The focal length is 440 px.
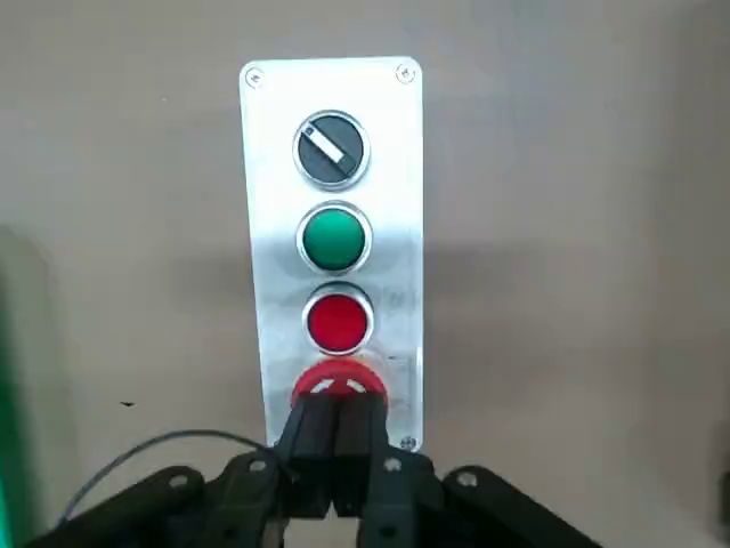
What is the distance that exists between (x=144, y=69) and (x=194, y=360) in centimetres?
16.4

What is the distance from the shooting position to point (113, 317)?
0.847 ft

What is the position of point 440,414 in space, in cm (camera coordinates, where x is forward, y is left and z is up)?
(26.8, -4.4, -8.3)

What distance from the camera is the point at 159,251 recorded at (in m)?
0.25

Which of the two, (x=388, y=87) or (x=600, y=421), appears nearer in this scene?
(x=388, y=87)

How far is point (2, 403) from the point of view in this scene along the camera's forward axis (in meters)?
0.27

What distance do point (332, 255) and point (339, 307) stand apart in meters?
0.02

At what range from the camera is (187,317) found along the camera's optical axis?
0.846 feet

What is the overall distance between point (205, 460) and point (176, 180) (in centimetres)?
17.1

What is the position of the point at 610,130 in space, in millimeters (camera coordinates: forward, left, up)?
(236, -131, 80)

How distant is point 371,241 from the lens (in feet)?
0.57

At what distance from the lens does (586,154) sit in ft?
0.78

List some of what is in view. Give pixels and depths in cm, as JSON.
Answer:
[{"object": "red emergency stop button", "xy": [339, 388], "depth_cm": 16.6}, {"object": "black selector knob", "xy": [332, 148], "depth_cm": 16.4}, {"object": "white button box", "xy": [392, 206], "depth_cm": 17.7}, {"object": "green button", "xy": [334, 236], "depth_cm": 17.2}, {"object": "smaller red button", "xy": [339, 321], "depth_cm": 17.5}]

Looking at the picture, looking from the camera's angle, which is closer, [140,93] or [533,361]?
[140,93]

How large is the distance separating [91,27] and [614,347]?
338mm

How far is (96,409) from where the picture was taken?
0.884 ft

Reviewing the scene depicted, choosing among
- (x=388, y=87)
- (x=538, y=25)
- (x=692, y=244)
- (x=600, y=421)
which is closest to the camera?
(x=388, y=87)

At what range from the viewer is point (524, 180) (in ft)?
0.79
